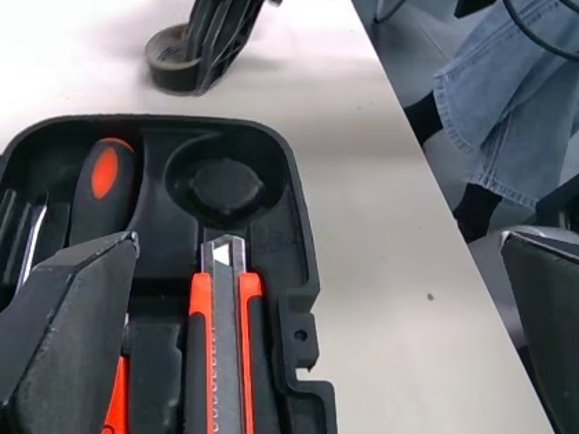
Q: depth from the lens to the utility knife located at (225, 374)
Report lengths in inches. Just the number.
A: 7.4
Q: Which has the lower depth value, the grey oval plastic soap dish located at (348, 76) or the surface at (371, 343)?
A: Not found.
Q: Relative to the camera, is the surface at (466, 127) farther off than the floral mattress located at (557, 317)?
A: No floral mattress in view.
